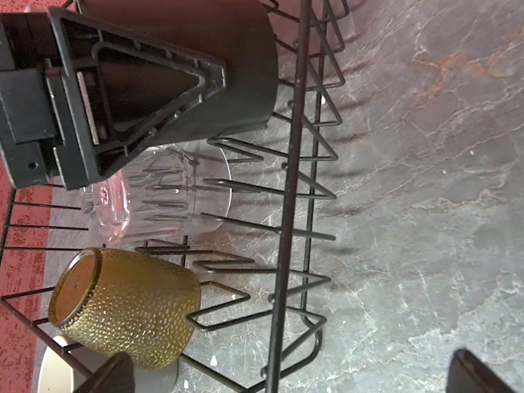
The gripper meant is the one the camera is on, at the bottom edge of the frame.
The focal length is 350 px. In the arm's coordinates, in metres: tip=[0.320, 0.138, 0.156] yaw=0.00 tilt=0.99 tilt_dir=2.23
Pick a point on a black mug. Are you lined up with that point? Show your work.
Black mug: at (242, 35)
Spot straight below the gripper: (454, 319)
Offset right in the image ≈ -0.055 m
Offset up in the image ≈ 0.140 m
Image right, in the arm's axes = (cos(yaw), sin(yaw)) = (cos(0.00), sin(0.00)) = (1.000, 0.000)
Image up, in the arm's axes = (-sin(yaw), cos(yaw)) = (0.000, 1.000)
Move = offset right * image right + offset up * image up = -0.055 * (1.000, 0.000) + 0.140 * (0.000, 1.000) = (-0.055, 0.140) m
Goal = tip + move = (0.320, 0.138) + (-0.055, 0.140) = (0.265, 0.278) m
Length of the move = sqrt((-0.055)^2 + 0.140^2) = 0.150 m
Lined up (within 0.02 m)? 0.150 >= 0.02, so no
